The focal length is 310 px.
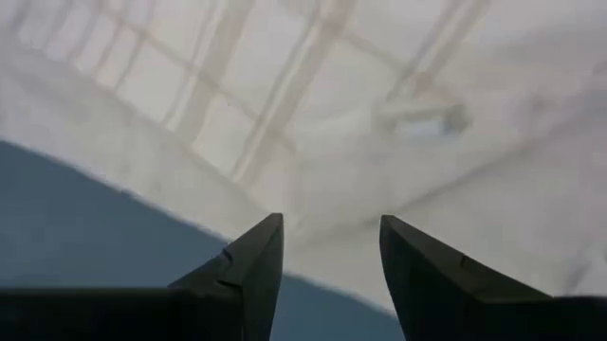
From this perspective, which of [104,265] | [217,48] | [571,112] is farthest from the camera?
[104,265]

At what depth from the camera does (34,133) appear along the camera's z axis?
32.4cm

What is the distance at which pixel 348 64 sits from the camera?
0.199m

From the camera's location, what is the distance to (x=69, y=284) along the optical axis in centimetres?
36.5

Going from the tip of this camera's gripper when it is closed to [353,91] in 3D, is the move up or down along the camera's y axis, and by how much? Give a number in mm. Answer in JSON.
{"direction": "up", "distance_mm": 71}

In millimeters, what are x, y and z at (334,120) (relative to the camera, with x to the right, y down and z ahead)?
(22, -35, 210)

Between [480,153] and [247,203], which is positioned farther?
[247,203]

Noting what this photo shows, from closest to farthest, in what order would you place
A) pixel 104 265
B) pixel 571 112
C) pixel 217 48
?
pixel 571 112
pixel 217 48
pixel 104 265

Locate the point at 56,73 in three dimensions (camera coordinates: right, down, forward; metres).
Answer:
(-0.236, -0.095, 0.293)

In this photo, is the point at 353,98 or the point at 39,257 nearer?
the point at 353,98

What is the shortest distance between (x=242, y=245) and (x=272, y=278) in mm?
14

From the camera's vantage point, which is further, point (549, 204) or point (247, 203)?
point (247, 203)

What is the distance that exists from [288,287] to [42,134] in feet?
0.988

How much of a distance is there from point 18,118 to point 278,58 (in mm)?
311

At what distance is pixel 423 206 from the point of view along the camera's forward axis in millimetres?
202

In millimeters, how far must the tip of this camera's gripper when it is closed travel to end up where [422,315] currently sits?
42

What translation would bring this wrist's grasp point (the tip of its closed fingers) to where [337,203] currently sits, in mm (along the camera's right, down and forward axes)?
(14, 4, 114)

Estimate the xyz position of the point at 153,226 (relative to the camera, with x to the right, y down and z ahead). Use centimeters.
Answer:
(-14.3, 5.2, 29.4)

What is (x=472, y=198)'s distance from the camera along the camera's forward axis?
0.625 ft

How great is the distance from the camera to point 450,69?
179 millimetres

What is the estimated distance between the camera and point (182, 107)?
0.251 m

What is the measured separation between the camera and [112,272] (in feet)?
1.089

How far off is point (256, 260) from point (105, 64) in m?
0.281

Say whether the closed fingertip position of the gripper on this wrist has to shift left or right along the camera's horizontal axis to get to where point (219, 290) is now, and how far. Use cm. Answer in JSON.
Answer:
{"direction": "left", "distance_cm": 2.6}

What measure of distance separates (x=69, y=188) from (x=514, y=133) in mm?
400

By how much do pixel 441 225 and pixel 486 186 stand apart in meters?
0.037

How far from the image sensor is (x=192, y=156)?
259mm
